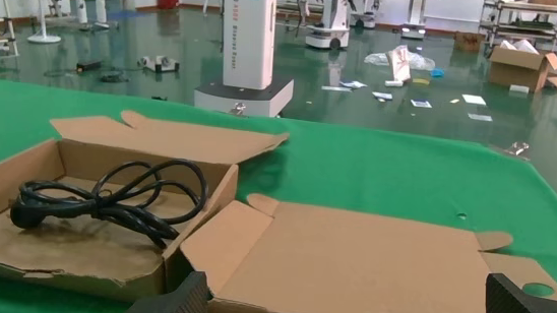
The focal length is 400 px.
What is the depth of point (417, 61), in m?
4.904
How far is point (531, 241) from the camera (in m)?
0.478
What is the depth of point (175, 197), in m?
0.501
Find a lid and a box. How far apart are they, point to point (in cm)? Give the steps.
Lid: pixel (164, 137), depth ≈ 60.8 cm
Box: pixel (84, 254), depth ≈ 39.1 cm
Gap in the image plane ≈ 10.5 cm
Depth gap = 60.8 - 39.1 = 21.7 cm
Straight-line distance = √(gap in the image plane² + depth gap²) = √(10.5² + 21.7²) = 24.1 cm
